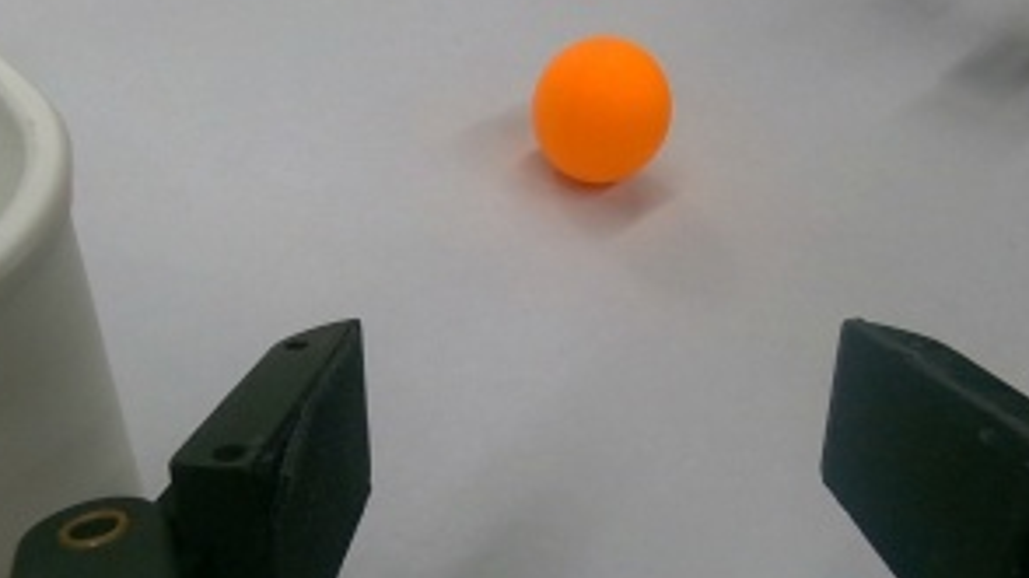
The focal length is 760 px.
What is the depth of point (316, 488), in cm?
8.2
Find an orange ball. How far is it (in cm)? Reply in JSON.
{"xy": [600, 99], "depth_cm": 20.6}
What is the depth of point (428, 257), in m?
0.203
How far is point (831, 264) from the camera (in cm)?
23.1
